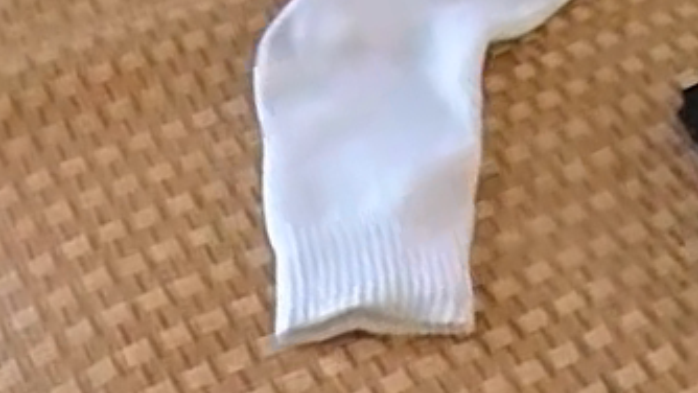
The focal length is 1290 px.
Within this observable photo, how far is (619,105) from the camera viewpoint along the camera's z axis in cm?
54.2

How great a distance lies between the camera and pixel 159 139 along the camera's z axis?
1.742 ft

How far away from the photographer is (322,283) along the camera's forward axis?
0.467 metres

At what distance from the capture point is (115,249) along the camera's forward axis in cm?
49.5

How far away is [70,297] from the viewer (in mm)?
480

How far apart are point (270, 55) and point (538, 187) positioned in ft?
0.421

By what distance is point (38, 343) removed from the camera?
1.533 feet

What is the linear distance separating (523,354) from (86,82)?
214mm

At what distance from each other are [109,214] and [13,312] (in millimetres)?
54

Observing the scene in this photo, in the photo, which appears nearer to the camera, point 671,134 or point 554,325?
point 554,325

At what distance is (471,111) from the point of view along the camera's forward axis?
0.528m

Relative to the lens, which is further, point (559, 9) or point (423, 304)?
point (559, 9)

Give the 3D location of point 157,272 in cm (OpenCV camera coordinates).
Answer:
(-7.2, 2.9, 48.6)

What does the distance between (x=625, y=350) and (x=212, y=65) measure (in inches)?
8.43

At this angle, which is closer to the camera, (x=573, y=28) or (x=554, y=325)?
(x=554, y=325)

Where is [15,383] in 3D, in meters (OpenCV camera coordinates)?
(-0.118, 0.066, 0.457)

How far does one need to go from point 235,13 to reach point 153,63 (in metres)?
0.044

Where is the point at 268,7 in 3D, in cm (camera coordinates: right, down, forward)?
(-3.5, -8.3, 57.2)

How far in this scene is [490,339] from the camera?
466 millimetres

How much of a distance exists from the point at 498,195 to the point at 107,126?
0.530 ft

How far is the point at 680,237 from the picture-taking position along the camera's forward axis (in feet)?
1.633

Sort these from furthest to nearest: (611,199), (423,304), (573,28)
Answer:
(573,28), (611,199), (423,304)

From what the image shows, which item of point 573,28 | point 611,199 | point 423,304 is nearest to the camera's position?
point 423,304
